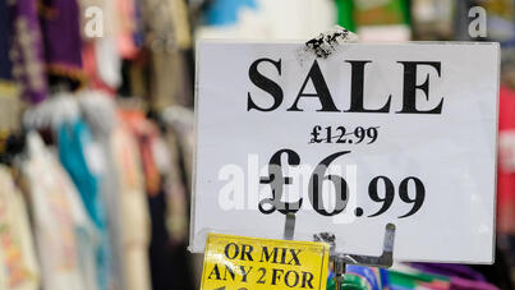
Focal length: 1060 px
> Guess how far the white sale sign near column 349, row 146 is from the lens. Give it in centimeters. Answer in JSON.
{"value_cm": 114.7}
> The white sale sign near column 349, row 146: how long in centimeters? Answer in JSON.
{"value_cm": 32.4}
